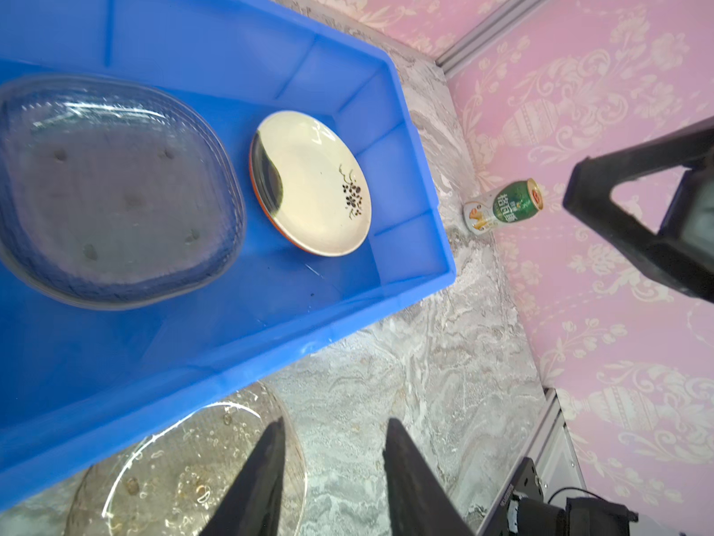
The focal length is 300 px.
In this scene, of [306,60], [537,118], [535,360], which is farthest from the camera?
[535,360]

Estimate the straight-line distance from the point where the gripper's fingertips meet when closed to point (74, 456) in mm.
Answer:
101

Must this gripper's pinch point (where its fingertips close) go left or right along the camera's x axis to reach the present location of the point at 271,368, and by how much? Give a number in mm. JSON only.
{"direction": "left", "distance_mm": 40}

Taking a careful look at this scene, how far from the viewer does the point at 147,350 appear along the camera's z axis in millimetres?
202

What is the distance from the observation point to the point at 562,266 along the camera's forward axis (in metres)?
0.651

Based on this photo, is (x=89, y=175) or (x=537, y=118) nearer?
(x=89, y=175)

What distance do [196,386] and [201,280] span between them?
0.091 metres

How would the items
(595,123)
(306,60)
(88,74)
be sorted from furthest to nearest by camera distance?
(595,123), (306,60), (88,74)

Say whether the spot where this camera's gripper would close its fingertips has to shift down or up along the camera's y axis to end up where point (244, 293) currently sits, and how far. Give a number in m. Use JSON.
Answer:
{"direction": "up", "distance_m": 0.028}

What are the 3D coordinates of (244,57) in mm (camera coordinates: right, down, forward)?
(-97, -168, 248)

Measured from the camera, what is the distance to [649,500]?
2.079 feet

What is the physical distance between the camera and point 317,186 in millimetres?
328

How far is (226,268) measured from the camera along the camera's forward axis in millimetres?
223

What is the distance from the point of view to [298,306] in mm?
291

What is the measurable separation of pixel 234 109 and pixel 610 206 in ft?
0.996

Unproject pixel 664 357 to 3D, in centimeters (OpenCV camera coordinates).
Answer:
(54.4, 14.8, 57.8)

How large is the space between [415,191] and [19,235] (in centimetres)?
30.9

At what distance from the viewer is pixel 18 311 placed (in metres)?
0.162

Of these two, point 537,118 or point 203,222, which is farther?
point 537,118

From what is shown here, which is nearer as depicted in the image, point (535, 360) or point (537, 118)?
point (537, 118)

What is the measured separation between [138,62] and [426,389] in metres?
0.437

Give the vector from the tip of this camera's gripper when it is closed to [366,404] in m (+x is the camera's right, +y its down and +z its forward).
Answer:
(0.017, 0.089, 0.237)

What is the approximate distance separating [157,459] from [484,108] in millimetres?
791

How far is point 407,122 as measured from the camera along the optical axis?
32.4cm

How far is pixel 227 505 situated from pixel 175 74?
294 mm

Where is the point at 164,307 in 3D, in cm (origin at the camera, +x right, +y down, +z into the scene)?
(-14.4, 2.8, 21.5)

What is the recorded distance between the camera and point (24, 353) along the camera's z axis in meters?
0.161
